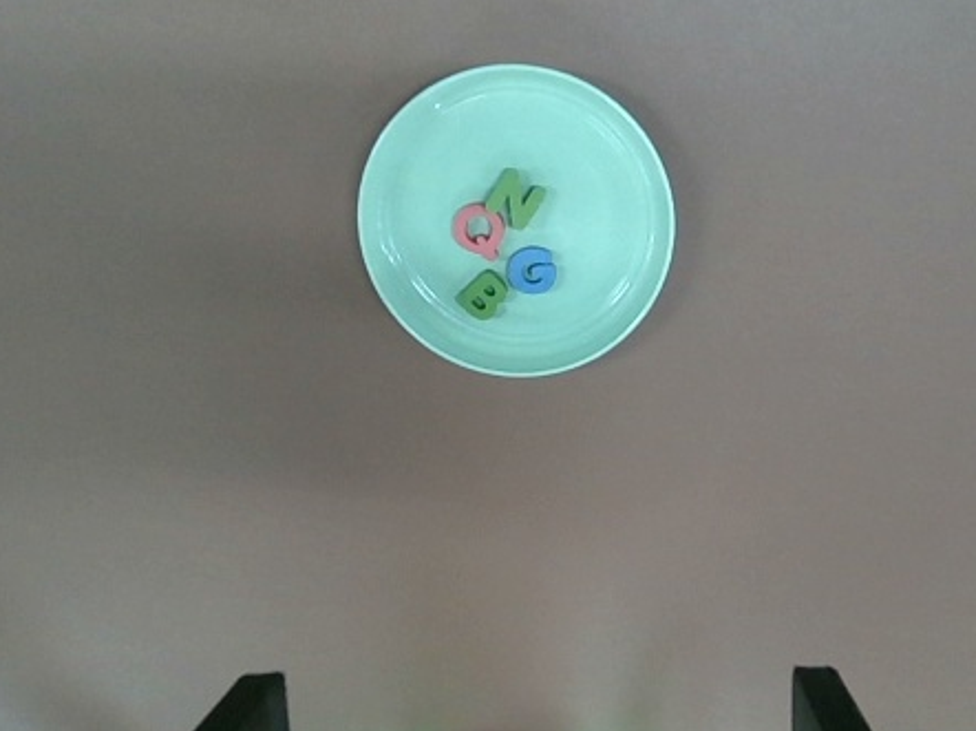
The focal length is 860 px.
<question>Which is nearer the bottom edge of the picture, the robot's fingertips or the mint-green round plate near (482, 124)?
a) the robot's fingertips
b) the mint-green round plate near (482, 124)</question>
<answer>a)</answer>
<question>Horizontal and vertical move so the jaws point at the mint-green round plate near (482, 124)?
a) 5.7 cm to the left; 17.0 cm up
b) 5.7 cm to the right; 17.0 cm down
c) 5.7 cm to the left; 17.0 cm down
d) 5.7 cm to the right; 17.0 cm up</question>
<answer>a)</answer>
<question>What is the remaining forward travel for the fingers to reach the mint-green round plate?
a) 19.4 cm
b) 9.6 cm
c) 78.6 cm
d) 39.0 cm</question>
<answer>d)</answer>
